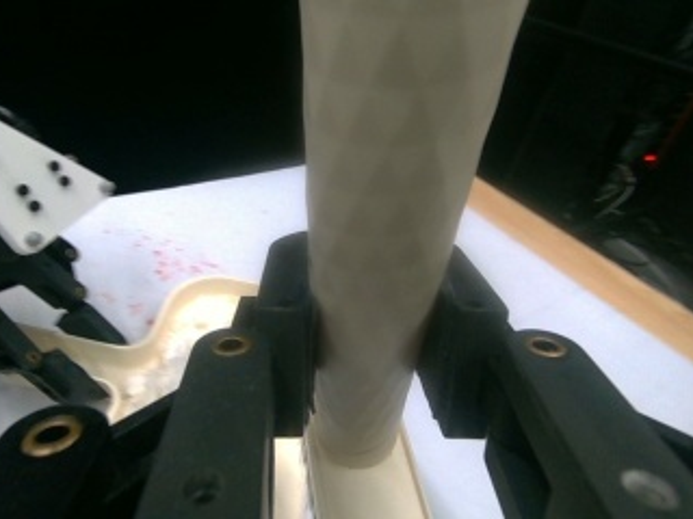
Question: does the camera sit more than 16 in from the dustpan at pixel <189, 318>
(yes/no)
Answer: No.

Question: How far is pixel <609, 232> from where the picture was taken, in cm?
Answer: 180.7 cm.

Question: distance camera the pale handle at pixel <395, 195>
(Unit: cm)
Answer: 6.5 cm.

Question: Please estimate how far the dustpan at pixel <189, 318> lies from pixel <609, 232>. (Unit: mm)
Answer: 1857 mm.

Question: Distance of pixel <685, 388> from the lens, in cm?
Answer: 33.5 cm.

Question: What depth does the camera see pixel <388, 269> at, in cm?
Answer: 7.4 cm.

